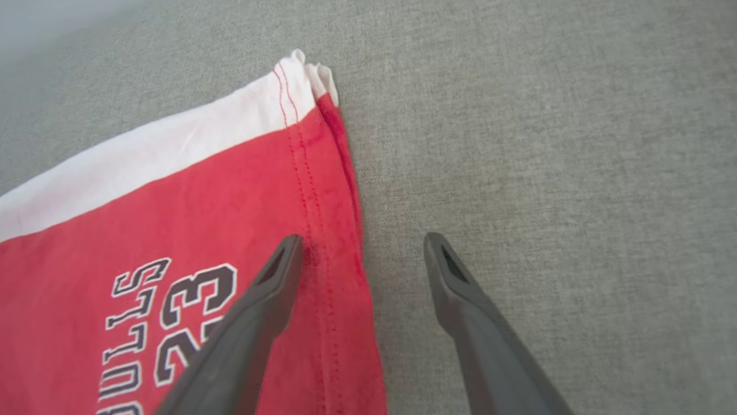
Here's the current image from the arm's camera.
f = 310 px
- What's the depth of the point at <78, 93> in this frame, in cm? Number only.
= 20.7
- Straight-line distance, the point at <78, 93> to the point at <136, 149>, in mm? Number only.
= 112
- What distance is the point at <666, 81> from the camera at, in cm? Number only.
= 10.6
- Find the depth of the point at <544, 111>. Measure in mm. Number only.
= 115
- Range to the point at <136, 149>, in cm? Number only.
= 15.0
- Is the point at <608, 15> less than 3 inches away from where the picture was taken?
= No
